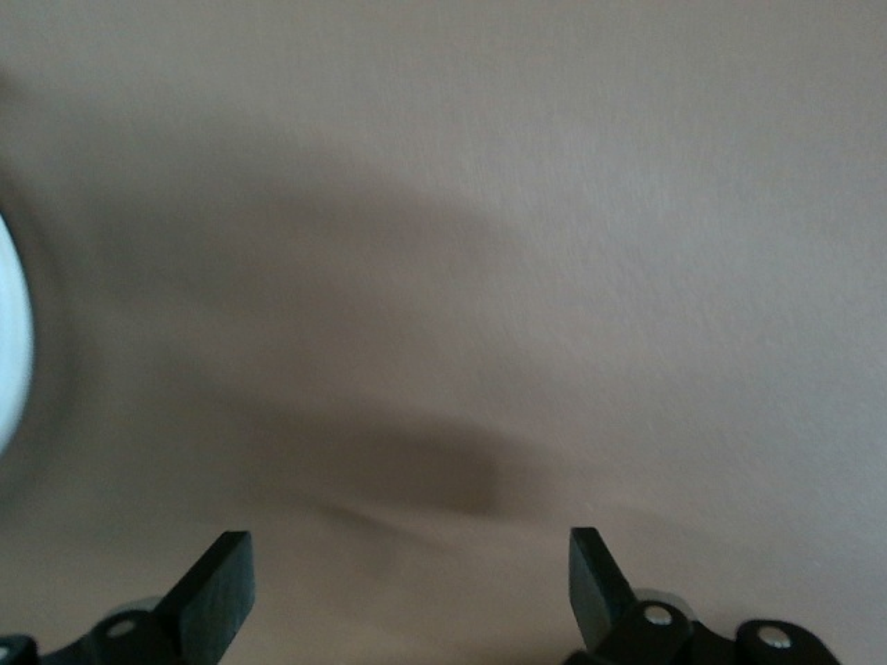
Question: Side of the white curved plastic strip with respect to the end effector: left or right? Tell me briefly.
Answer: Going by the photo, left.

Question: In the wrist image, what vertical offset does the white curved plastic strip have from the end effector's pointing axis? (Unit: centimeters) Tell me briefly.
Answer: Estimate: 6.7 cm up.

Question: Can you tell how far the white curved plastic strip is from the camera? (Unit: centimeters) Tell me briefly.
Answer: It's 14.9 cm away.

